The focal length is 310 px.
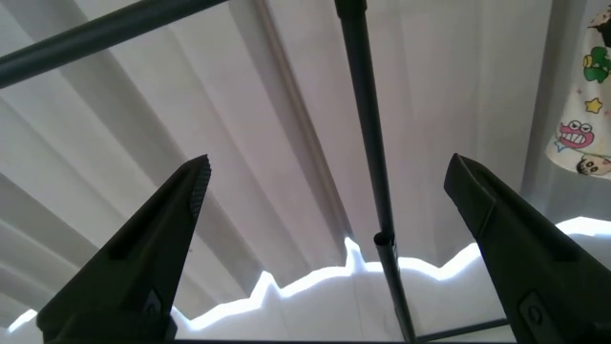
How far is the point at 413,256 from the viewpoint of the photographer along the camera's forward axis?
1.08m

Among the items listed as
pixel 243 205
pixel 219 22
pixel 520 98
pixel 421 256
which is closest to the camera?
pixel 219 22

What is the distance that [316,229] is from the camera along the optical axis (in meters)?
1.01

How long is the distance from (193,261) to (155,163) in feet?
1.31

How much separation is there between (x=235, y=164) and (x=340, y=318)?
647 millimetres

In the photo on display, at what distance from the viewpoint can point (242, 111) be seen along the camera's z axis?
0.71m

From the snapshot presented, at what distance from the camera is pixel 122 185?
2.578ft

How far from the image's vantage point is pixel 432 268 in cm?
107.5

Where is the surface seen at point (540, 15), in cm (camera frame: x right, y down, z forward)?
(46.7, -31.0, 60.5)

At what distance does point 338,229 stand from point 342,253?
0.13 meters

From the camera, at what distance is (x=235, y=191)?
0.86m

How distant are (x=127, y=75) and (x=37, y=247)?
2.789 feet

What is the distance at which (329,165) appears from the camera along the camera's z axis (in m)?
0.86

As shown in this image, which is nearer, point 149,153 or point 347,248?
point 149,153

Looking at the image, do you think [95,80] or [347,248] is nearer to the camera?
[95,80]

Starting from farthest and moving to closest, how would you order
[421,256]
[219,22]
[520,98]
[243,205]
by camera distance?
[421,256]
[243,205]
[520,98]
[219,22]

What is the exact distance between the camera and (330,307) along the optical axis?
1.08m

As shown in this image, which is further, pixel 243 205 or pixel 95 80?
pixel 243 205

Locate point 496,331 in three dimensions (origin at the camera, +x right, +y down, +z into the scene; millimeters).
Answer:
(576, 471, 916)

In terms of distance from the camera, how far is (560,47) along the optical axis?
65.9cm

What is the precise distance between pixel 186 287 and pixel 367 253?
0.65 meters

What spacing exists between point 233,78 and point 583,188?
1060 mm

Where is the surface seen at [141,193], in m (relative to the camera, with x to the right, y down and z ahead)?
(-0.421, 0.053, 0.804)
